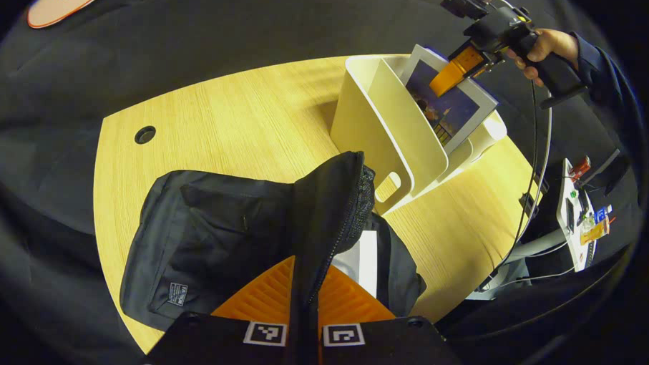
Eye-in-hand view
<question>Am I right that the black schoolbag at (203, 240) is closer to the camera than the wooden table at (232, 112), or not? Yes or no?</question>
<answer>yes</answer>
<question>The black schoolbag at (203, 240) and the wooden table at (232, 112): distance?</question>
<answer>29.4 centimetres or so.</answer>
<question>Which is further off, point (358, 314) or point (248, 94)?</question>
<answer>Probably point (248, 94).</answer>
